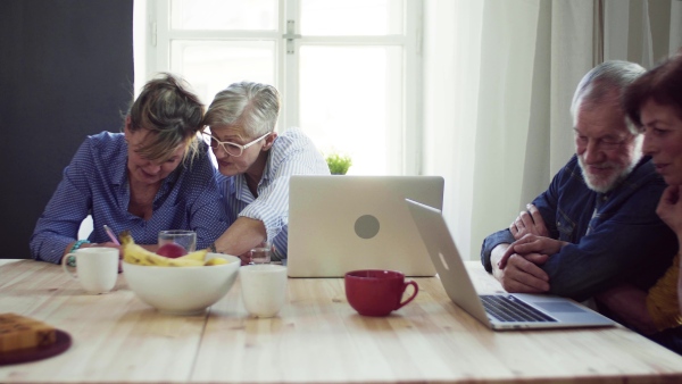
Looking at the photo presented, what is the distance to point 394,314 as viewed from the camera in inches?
50.3

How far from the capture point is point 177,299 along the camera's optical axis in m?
1.20

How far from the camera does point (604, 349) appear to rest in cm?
106

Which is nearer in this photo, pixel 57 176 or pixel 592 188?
pixel 592 188

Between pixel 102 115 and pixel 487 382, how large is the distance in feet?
9.59

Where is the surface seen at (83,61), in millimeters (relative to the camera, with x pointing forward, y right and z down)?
(3404, -1261, -638)

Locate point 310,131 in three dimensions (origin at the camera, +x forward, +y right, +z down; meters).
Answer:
(3.84, -0.17, -0.34)

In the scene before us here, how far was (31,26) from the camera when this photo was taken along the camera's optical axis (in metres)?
3.36

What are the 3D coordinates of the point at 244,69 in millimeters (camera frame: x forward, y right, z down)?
(3820, -528, -672)

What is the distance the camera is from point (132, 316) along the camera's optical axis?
1224 mm

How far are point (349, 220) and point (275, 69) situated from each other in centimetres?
240

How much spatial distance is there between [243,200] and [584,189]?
1.02 metres

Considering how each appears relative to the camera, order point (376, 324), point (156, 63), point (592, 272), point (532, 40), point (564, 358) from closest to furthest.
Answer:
point (564, 358)
point (376, 324)
point (592, 272)
point (532, 40)
point (156, 63)

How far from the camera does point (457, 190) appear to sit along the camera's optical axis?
333 cm

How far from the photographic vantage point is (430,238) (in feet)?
4.48

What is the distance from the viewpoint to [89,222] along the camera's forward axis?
331 centimetres

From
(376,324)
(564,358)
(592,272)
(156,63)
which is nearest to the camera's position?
(564,358)

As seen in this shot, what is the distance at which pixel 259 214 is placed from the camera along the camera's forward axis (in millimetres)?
1878

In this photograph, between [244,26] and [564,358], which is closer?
[564,358]

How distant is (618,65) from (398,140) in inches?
88.0

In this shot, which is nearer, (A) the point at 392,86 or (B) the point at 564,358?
(B) the point at 564,358

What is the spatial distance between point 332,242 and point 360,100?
2.39 meters

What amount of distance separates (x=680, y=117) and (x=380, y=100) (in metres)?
2.53
